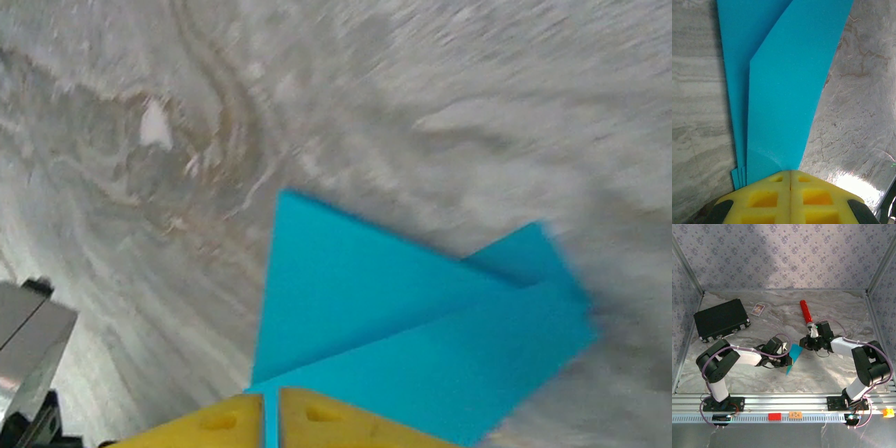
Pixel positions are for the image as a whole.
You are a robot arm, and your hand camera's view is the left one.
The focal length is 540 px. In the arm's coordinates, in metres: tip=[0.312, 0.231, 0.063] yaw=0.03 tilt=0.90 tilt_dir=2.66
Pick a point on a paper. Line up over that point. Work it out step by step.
Paper: at (402, 308)
Spot straight below the gripper: (407, 360)
Offset right in the image ≈ -0.004 m
Offset up in the image ≈ 0.010 m
Image right, in the arm's axes = (cos(yaw), sin(yaw)) = (cos(0.03), sin(0.03)) = (1.000, 0.030)
Image up, in the arm's axes = (-sin(yaw), cos(yaw)) = (-0.030, 1.000)
Move = offset right × image right + offset up × image up = -0.004 × (1.000, 0.030) + 0.010 × (-0.030, 1.000) = (-0.004, 0.010) m
Goal = tip + move = (0.312, 0.231) + (-0.004, 0.010) = (0.308, 0.241) m
Length of the move = √((-0.004)² + 0.010²) = 0.011 m
Lined up before the move (within 0.02 m)? 0.011 < 0.02, so yes
